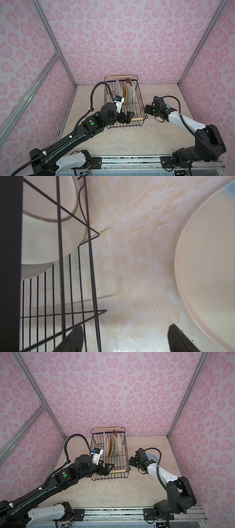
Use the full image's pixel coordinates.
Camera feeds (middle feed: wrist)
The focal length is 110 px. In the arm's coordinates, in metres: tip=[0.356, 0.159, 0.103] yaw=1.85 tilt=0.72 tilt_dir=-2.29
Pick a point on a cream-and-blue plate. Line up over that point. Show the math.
Cream-and-blue plate: at (227, 269)
Going straight down, the gripper lands at: (148, 308)
Gap right in the picture ≈ 0.099 m
Gap up in the picture ≈ 0.052 m
Picture right, in the arm's axes = (cos(yaw), sin(yaw)) = (cos(1.85), sin(1.85)) = (-0.276, 0.961)
Picture up, in the arm's axes = (-sin(yaw), cos(yaw)) = (-0.961, -0.276)
Move = gap right × picture right + gap up × picture up = 0.099 × (-0.276, 0.961) + 0.052 × (-0.961, -0.276) = (-0.077, 0.081) m
Goal = tip + move = (0.356, 0.159) + (-0.077, 0.081) = (0.279, 0.240) m
Length of the move = √((-0.077)² + 0.081²) = 0.112 m
Lined up before moving (within 0.02 m)? 0.112 ≥ 0.02, so no
